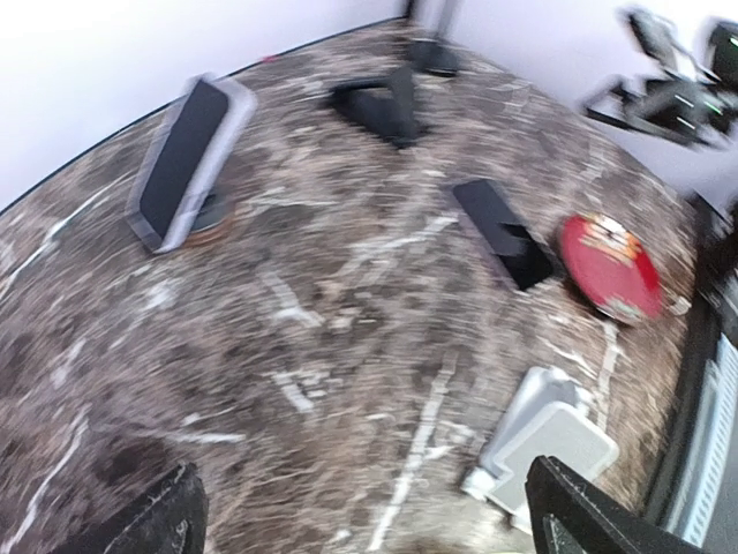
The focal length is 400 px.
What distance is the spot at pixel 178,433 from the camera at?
About 10.2 inches
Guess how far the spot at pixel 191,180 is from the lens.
About 11.5 inches
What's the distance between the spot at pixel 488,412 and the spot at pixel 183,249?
About 12.0 inches
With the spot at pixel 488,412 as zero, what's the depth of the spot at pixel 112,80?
About 3.2 inches
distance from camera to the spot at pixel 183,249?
About 13.5 inches
